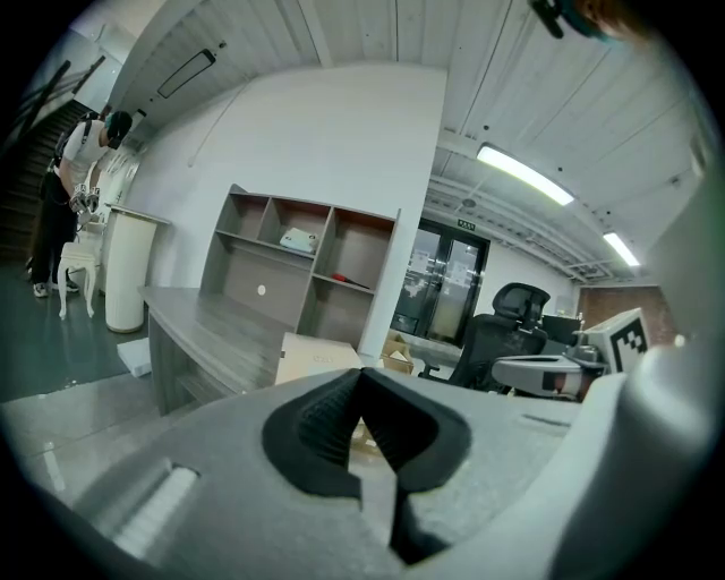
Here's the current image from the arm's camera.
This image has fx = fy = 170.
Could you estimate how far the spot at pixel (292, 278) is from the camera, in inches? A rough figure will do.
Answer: 30 inches
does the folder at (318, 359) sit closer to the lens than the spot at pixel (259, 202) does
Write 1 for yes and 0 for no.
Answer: 1
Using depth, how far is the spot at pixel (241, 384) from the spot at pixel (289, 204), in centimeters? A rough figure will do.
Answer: 72 centimeters
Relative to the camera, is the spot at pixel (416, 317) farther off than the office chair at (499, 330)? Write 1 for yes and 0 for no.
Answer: 1
